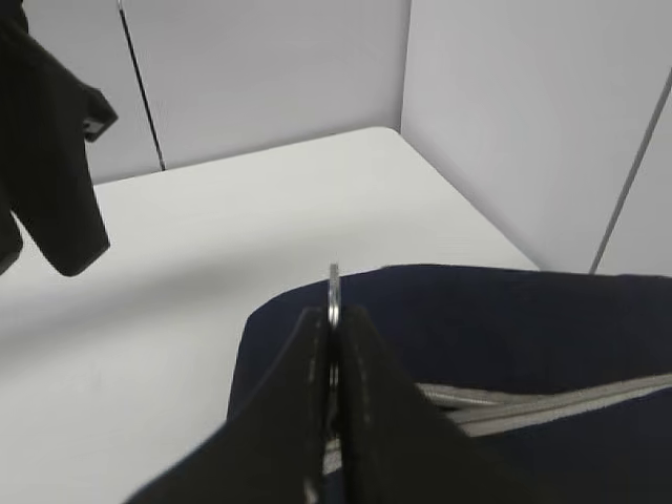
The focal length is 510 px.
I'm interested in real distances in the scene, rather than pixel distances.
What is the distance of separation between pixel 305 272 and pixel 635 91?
0.33 meters

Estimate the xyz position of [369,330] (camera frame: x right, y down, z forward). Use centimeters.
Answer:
(0.6, 1.9, 10.3)

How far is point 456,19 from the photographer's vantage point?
604mm

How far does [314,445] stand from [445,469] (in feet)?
0.06

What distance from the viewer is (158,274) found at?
545mm

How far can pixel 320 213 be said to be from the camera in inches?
24.62

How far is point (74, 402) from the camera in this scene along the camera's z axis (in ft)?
1.39

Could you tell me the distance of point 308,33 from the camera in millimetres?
678

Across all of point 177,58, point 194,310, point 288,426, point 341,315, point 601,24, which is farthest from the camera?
point 177,58

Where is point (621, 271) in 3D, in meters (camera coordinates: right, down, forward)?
(0.238, 0.033, 0.438)

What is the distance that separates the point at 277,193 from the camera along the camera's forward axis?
0.66 m

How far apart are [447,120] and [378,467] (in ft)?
2.12

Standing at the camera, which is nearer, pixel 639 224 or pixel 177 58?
pixel 639 224

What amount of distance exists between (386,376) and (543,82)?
18.35 inches

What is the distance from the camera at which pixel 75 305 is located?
51.3cm

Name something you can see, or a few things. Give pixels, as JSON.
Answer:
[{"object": "bag", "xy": [504, 327]}, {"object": "ring", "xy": [334, 281]}]

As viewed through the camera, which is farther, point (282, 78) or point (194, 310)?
point (282, 78)

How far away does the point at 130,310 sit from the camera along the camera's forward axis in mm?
504
